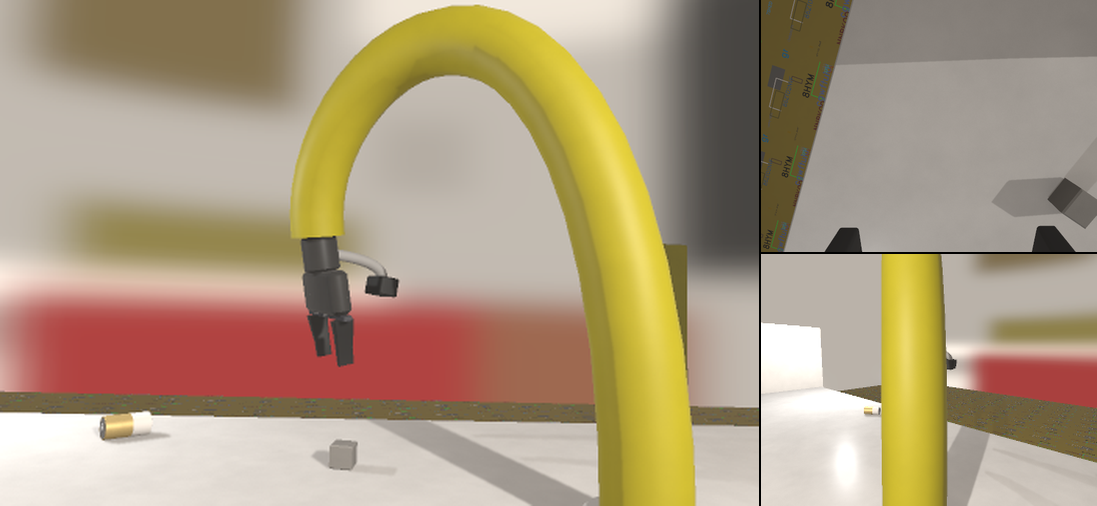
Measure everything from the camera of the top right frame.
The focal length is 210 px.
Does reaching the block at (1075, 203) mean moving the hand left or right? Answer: right
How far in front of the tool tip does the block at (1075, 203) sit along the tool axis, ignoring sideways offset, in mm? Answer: 63
